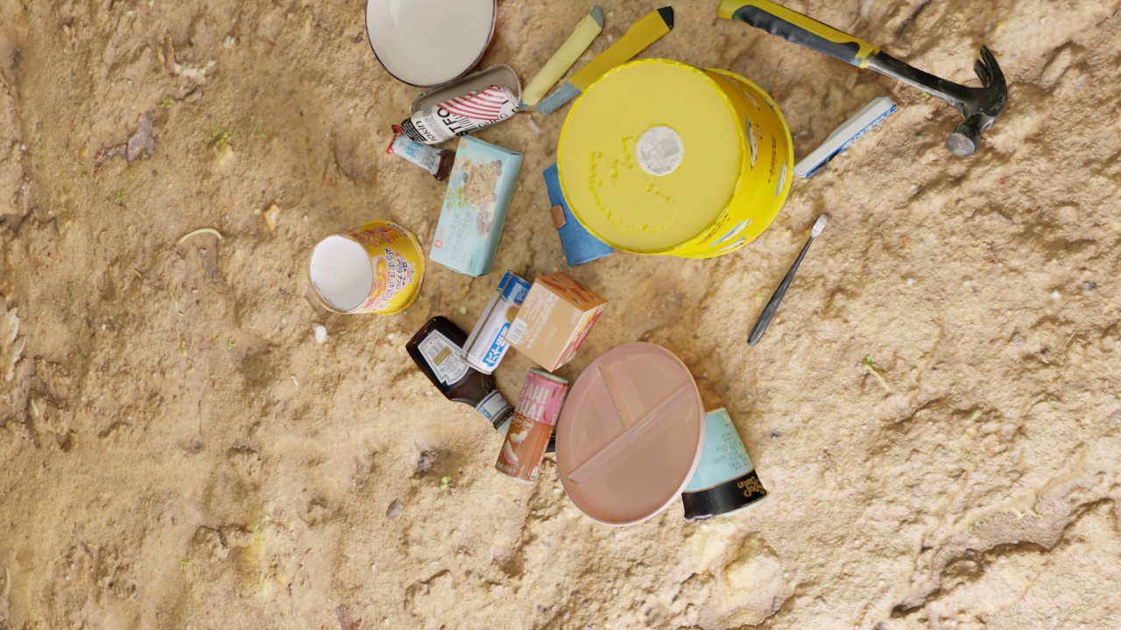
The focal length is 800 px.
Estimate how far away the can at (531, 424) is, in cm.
106.7
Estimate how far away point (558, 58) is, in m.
1.009
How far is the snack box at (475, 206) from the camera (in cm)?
106.9
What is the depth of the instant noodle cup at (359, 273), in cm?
111.2
